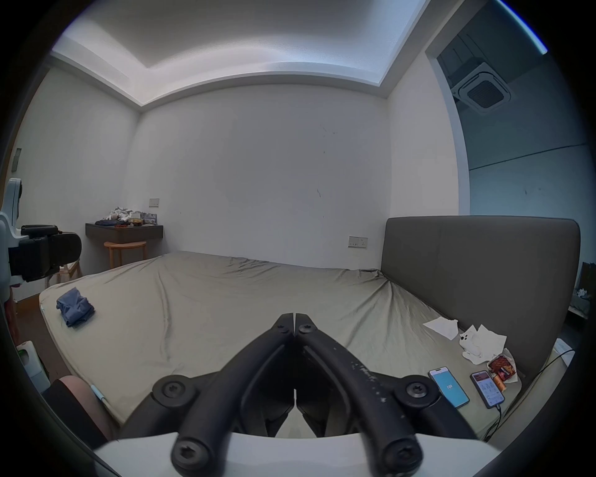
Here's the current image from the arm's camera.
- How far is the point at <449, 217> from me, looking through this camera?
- 68.2 centimetres
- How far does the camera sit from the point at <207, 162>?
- 149.7 centimetres
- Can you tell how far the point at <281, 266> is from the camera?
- 145.2 centimetres
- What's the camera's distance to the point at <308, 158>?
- 148.0 centimetres
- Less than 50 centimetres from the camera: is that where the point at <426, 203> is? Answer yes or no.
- no
